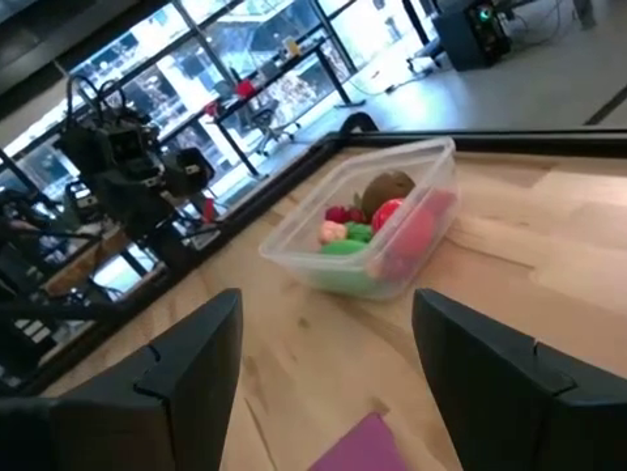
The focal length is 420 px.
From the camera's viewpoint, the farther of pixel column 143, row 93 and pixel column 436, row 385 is pixel column 143, row 93.
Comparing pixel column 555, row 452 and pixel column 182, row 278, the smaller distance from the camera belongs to pixel column 555, row 452.
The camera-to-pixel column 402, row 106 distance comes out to 3607 mm.
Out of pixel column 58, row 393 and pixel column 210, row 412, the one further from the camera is pixel column 58, row 393.
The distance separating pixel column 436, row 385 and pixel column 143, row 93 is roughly 4225 mm.
